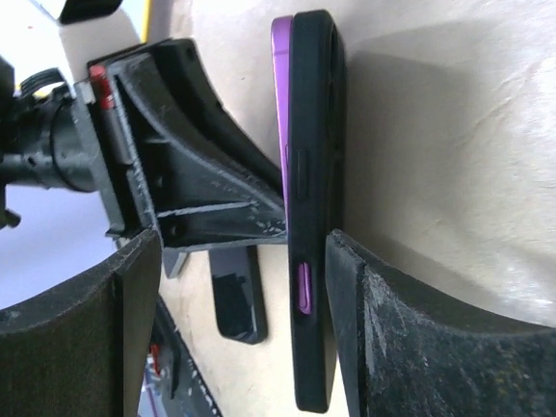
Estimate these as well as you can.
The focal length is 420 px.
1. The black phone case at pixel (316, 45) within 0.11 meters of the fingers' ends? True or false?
true
